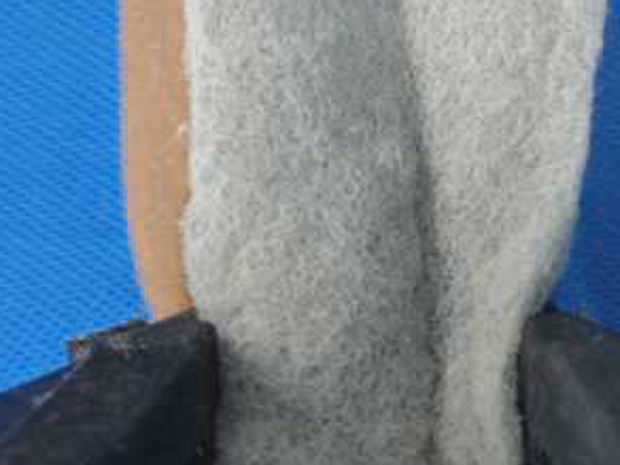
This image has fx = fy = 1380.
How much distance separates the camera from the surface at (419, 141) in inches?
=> 5.5 in or so.
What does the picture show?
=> A fuzzy grey, felt-like material with a tan strip along its left side, between two dark gripper fingers over a blue textured surface.
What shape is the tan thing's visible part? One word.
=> Strip
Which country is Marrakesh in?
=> Morocco
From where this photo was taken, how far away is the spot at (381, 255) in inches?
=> Around 5.4 in.
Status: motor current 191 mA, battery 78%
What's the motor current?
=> 191 mA
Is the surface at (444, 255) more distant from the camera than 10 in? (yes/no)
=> No
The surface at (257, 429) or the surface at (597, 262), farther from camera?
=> The surface at (597, 262), by depth.
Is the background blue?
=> Yes, it's blue.
